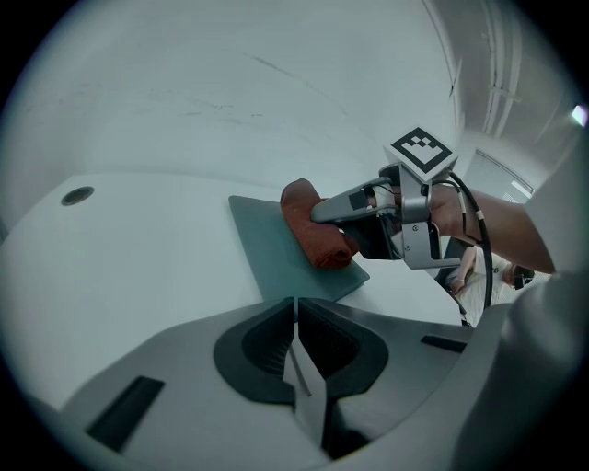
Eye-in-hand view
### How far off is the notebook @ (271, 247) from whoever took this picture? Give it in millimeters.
The notebook @ (271, 247) lies at roughly 179 mm from the camera.

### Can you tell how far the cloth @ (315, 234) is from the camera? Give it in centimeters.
The z-distance from the camera to the cloth @ (315, 234) is 18.0 cm.

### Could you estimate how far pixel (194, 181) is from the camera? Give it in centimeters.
Pixel (194, 181) is at a depth of 26.9 cm.

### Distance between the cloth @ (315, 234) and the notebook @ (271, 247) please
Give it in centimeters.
Taking depth into account, the cloth @ (315, 234) and the notebook @ (271, 247) are 5.9 cm apart.

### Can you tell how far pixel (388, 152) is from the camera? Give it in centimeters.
Along the camera's viewing axis, pixel (388, 152) is 12.6 cm out.

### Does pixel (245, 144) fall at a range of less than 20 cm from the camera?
No.

